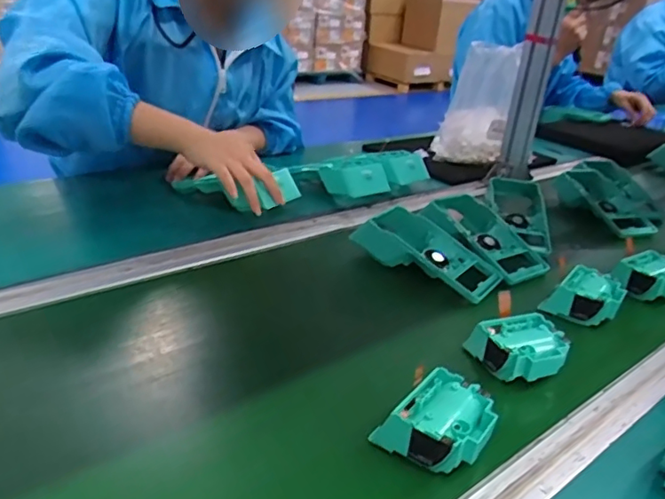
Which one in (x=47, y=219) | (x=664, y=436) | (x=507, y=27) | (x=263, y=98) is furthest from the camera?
(x=507, y=27)

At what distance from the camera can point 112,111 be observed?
71.1 centimetres

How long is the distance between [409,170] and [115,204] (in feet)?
1.524

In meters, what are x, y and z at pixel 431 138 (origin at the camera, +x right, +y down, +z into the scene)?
(0.216, -0.241, 1.217)

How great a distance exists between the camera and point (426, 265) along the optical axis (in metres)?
0.678

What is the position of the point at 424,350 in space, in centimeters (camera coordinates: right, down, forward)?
(12.3, 13.4, 74.5)

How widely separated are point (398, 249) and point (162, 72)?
18.92 inches

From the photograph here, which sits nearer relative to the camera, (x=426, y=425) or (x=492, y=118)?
(x=426, y=425)

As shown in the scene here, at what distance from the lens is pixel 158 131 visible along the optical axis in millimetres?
730

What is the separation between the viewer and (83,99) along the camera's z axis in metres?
0.690

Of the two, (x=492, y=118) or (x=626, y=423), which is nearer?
(x=626, y=423)

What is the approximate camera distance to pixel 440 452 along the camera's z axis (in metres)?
0.402

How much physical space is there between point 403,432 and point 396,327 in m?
0.352

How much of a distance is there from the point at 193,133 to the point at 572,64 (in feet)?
4.542

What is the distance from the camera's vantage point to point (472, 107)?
1.107 m

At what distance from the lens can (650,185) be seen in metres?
1.277

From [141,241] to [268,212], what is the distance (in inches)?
7.60

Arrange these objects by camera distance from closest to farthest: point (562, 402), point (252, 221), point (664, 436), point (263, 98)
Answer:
point (664, 436) < point (562, 402) < point (252, 221) < point (263, 98)

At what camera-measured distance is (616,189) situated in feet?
3.232

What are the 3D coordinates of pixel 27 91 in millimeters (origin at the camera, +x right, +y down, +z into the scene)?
(-354, -183, 686)

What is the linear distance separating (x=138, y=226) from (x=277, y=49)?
1.404 ft

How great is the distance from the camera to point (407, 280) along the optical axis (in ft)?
2.365
